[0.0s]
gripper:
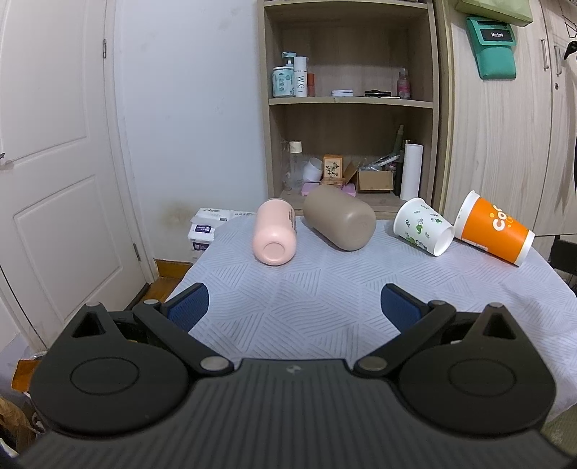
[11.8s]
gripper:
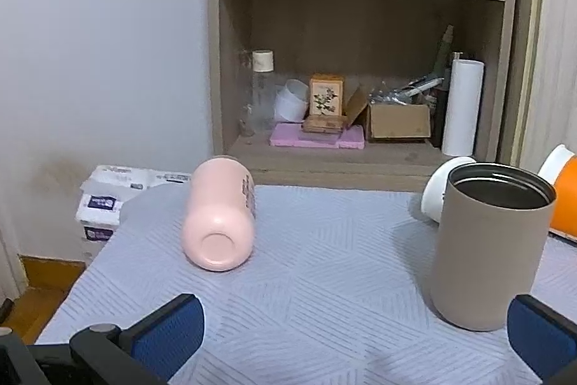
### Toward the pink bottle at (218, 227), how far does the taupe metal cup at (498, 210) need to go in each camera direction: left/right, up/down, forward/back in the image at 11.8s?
Left: 18.8 cm, then down: 1.7 cm, then forward: 7.5 cm

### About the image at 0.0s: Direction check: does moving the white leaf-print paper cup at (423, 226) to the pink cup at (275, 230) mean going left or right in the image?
Left

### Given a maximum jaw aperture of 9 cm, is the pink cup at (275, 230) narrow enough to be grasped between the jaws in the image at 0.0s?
Yep

